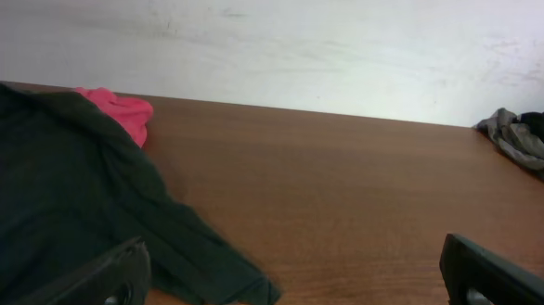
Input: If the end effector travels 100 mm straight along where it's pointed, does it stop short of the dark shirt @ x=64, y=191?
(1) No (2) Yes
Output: (2)
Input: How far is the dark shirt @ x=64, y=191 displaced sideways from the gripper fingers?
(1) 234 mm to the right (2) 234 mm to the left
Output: (2)
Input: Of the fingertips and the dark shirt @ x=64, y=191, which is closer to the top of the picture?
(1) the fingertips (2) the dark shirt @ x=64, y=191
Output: (2)
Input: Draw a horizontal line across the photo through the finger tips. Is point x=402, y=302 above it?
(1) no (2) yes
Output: (1)
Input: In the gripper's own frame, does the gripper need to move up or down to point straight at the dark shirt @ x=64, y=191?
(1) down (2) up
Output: (1)
